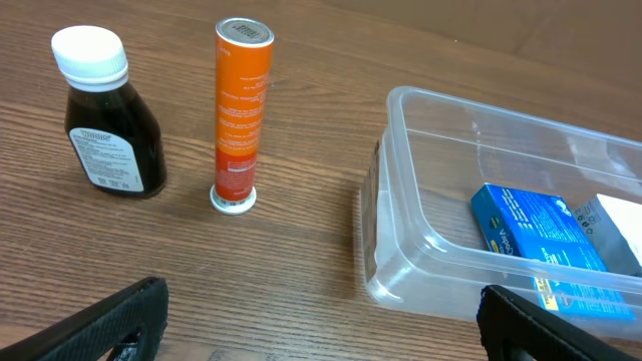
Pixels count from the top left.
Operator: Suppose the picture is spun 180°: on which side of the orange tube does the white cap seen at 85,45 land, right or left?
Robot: Right
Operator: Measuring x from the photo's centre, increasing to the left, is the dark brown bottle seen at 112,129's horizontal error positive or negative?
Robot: Positive
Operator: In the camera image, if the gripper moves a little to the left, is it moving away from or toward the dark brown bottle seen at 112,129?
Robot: Toward
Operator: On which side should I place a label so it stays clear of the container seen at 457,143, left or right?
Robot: Left
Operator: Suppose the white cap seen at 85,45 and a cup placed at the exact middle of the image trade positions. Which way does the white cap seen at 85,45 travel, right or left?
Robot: Right
